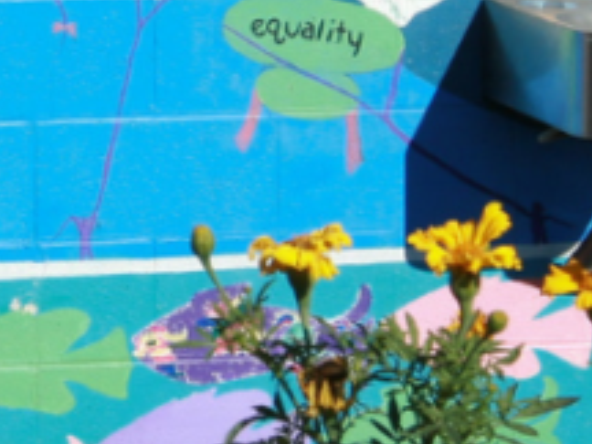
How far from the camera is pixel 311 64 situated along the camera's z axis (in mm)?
4090

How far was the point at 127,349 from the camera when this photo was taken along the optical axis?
4.12 m

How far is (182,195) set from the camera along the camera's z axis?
408 cm

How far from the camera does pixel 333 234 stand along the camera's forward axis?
2678 mm

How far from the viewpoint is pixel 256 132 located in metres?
4.09

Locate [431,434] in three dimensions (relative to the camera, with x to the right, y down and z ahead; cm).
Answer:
(16, 26, 258)

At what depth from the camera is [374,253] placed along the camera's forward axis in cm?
419

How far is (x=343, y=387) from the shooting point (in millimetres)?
2572

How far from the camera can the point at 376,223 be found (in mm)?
4182

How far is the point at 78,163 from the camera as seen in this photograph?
402cm

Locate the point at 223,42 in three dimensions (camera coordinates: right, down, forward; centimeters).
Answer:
(-14, -34, 404)
